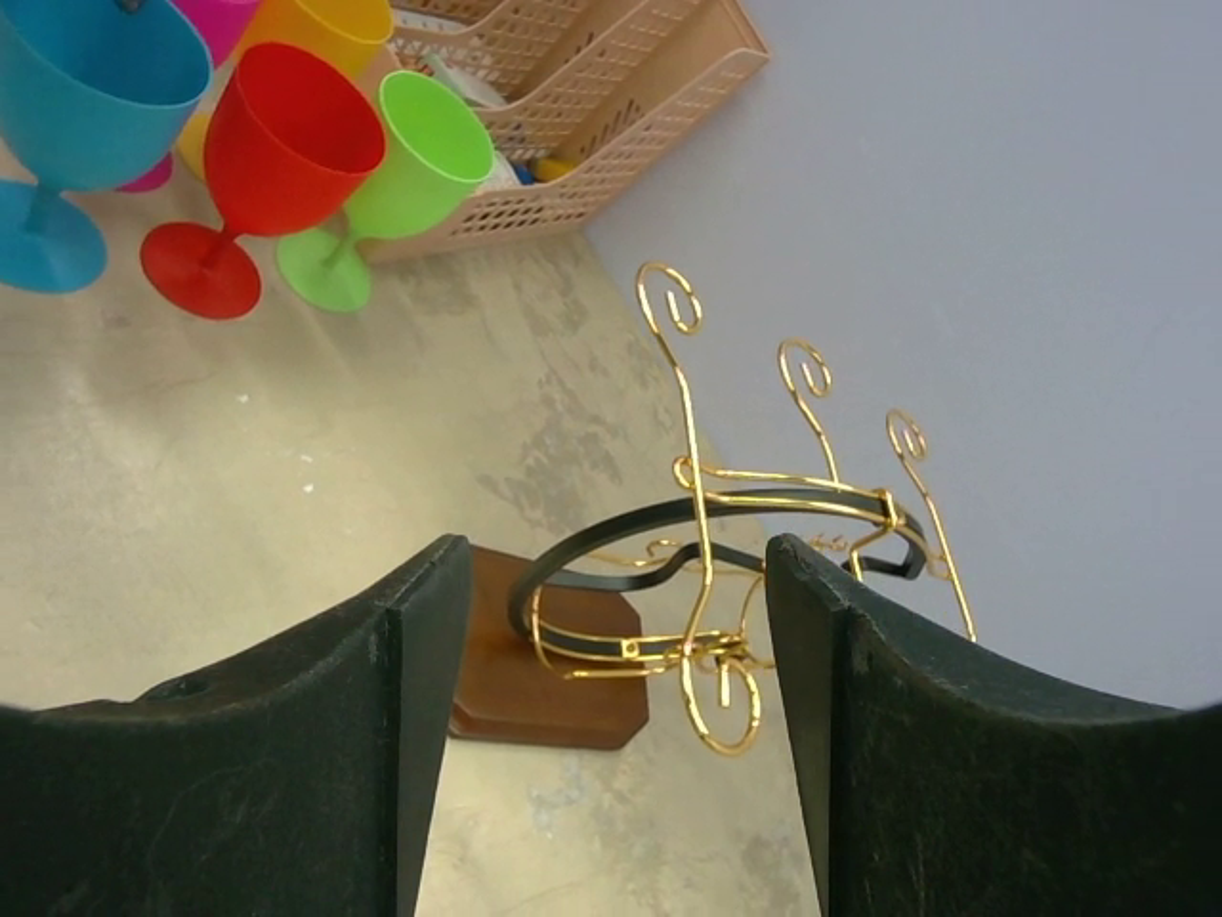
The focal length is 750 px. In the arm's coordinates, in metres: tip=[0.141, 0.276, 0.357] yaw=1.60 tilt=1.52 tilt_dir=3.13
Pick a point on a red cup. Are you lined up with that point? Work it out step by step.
Red cup: at (281, 167)
Spot straight below the gripper: (137, 804)
Gap right in the picture ~ -0.066 m, ignoring height (the point only appears right of the landing spot because of the viewpoint)
Gap up in the picture ~ 0.278 m
Picture right, in the arm's axes = (cos(yaw), sin(yaw)) = (cos(1.60), sin(1.60)) = (-0.029, 1.000)
Picture up, in the arm's axes = (-sin(yaw), cos(yaw)) = (-1.000, -0.029)
Move = gap right * picture right + gap up * picture up = -0.066 * (-0.029, 1.000) + 0.278 * (-1.000, -0.029) = (-0.276, -0.074) m
New position = tip + move = (0.141, 0.276) + (-0.276, -0.074) = (-0.135, 0.202) m
Length of the move = sqrt((-0.276)**2 + (-0.074)**2) = 0.286 m
Lined up (within 0.02 m)? 0.286 >= 0.02, so no
